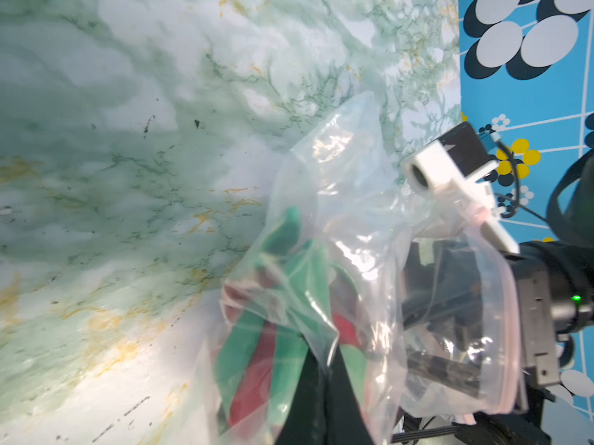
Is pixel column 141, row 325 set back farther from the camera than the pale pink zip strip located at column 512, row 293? yes
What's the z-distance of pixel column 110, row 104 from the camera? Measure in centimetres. Depth: 14.5 centimetres.
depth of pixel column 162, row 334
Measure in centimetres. About 17.0 centimetres.
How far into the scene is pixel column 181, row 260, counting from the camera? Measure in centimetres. The camera is 17.4 centimetres from pixel column 181, row 260.
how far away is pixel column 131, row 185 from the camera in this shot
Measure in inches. I'd estimate 6.1 inches.
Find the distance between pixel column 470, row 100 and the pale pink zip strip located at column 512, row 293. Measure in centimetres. approx 56.8 centimetres
